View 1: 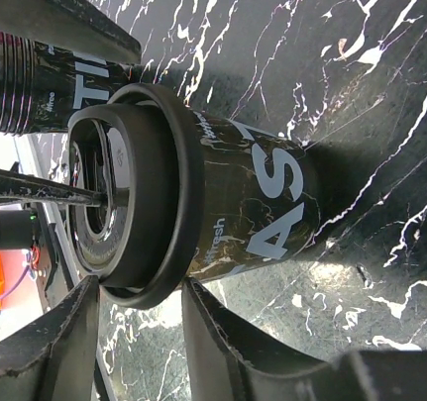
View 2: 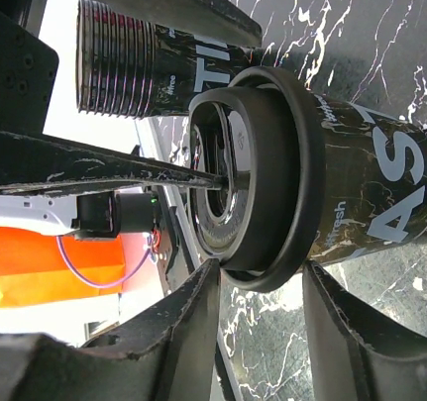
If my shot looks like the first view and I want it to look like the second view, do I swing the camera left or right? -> left
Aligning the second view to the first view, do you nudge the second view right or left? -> left
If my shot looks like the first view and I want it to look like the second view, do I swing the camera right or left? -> left
